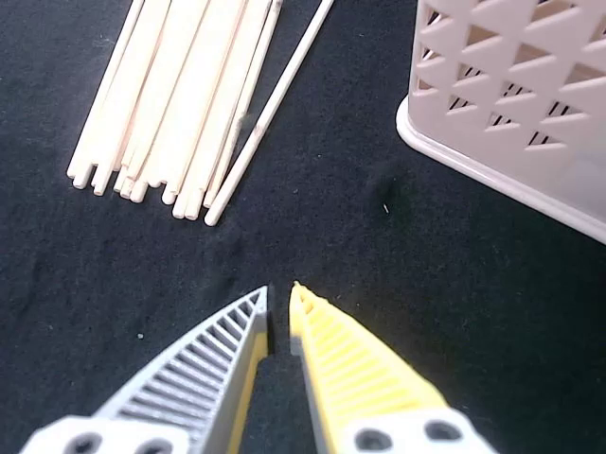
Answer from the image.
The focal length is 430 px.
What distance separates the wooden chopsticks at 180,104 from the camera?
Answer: 0.22 m
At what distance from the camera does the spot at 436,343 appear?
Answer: 0.16 m
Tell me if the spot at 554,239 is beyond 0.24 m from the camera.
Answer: no
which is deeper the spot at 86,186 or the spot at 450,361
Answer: the spot at 86,186
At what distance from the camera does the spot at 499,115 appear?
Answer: 0.15 m
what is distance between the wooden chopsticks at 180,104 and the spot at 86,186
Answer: 0.06 m
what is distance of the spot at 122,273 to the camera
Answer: 0.19 m
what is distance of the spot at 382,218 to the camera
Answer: 0.18 m
